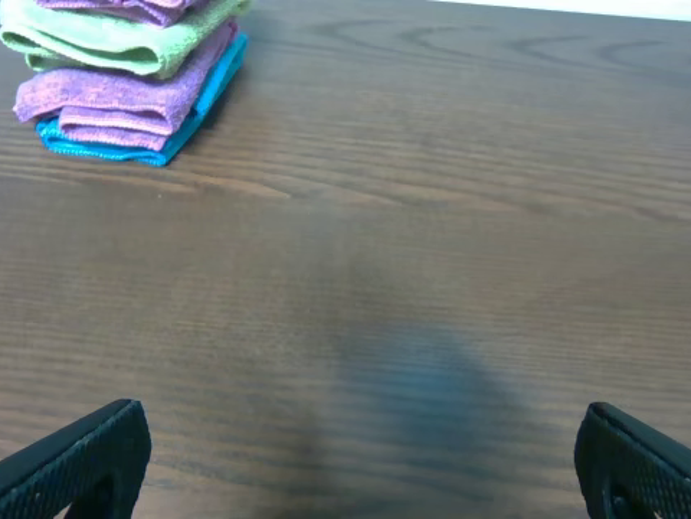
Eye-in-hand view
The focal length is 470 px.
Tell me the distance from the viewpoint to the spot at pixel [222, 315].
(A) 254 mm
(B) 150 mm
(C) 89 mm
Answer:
A
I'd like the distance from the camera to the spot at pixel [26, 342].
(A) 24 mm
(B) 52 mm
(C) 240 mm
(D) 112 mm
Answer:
C
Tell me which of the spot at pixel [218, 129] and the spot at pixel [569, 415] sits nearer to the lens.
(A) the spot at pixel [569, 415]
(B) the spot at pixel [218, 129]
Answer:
A
